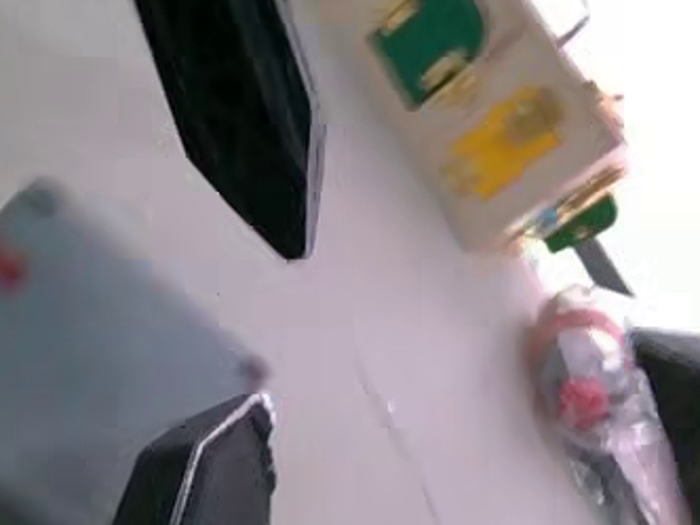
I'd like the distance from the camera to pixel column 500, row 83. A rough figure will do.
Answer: Pixel column 500, row 83 sits about 25 inches away.
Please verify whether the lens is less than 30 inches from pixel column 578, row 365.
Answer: Yes.
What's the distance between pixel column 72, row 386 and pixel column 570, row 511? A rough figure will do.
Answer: I'd say 17 inches.
